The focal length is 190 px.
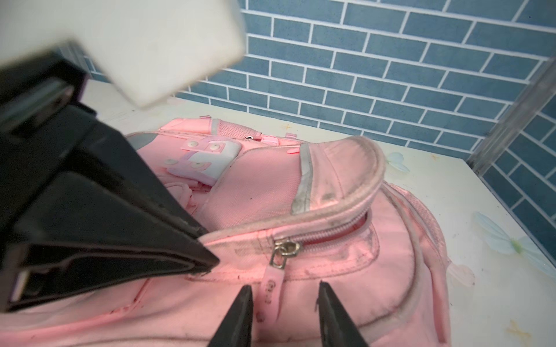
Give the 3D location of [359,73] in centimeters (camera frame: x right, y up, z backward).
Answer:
(18.7, 23.7, -46.7)

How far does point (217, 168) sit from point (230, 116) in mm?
359

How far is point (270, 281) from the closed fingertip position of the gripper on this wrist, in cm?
1.0

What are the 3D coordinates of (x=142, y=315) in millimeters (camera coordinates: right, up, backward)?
(-73, -66, -102)

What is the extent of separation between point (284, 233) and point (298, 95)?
19.27 inches

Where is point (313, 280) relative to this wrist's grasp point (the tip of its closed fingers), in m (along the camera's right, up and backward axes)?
(0.018, -0.003, -0.016)

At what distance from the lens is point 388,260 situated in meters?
0.125

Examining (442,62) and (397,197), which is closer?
(397,197)

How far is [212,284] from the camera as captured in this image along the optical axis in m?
0.108

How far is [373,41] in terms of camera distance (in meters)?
0.424

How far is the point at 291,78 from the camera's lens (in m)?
0.509

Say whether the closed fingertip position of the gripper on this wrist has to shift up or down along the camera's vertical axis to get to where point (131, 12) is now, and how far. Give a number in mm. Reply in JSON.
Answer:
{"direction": "up", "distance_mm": 82}

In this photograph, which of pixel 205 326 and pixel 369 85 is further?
pixel 369 85

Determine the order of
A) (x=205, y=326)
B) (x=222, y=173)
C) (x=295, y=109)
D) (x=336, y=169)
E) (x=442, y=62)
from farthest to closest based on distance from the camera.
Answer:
(x=295, y=109), (x=442, y=62), (x=222, y=173), (x=336, y=169), (x=205, y=326)

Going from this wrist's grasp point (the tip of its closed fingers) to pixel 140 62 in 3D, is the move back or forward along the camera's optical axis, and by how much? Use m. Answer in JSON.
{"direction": "back", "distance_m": 0.051}

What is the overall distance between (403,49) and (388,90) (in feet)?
0.264

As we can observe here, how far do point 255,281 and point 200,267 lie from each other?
0.031 meters

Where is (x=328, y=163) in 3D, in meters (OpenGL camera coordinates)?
(0.044, 0.014, -0.179)

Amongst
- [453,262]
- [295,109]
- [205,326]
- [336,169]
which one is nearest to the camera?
[205,326]

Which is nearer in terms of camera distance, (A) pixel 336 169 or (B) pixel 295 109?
(A) pixel 336 169

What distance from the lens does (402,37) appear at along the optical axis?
0.409 meters

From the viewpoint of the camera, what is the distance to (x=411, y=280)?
118 mm

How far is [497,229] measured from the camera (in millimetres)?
341

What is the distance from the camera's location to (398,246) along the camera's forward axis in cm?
13.4

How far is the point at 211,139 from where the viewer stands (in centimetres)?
28.1

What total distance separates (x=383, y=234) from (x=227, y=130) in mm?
263

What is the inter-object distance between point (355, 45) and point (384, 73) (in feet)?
0.300
